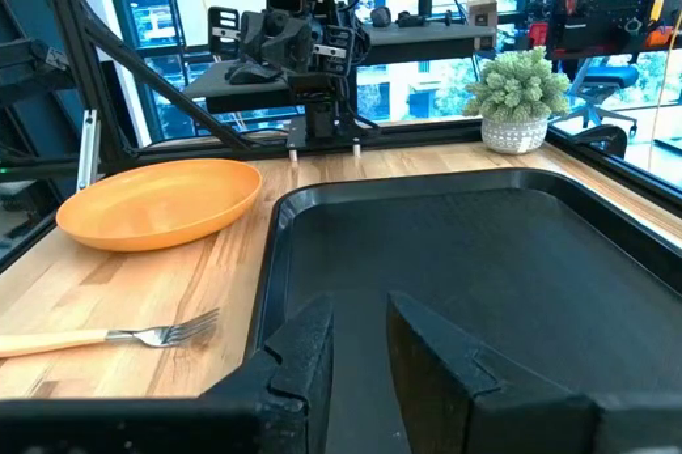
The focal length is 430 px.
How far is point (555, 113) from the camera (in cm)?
60.7
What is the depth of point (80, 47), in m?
0.629
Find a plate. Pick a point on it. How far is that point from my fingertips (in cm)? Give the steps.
Where the fingertips would meet: at (364, 308), depth: about 10.9 cm
Plate: at (156, 207), depth: about 57.7 cm
Ahead = object depth - fingertip depth = 57.7 - 10.9 = 46.8 cm
Right of the fingertips: about -23.8 cm
Down from the fingertips: about -5.8 cm
Total distance = sqrt(ahead^2 + right^2 + down^2) = sqrt(46.8^2 + (-23.8)^2 + (-5.8)^2) = 52.8 cm
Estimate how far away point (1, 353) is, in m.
0.333
